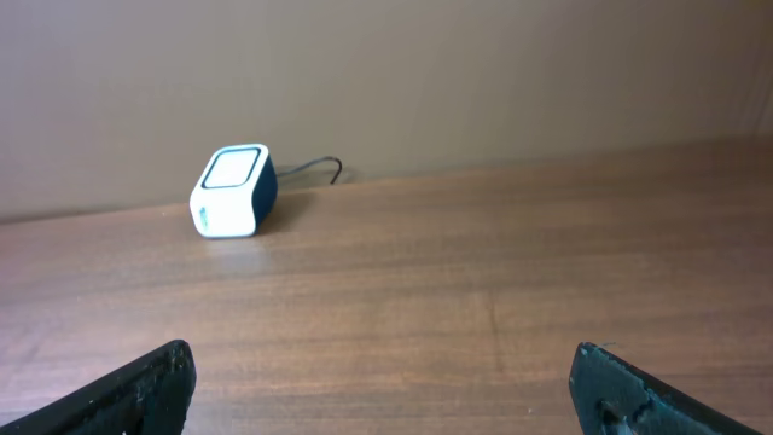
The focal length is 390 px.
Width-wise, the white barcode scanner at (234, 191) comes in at 11.1 centimeters.
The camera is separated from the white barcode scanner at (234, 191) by 50.2 centimeters.
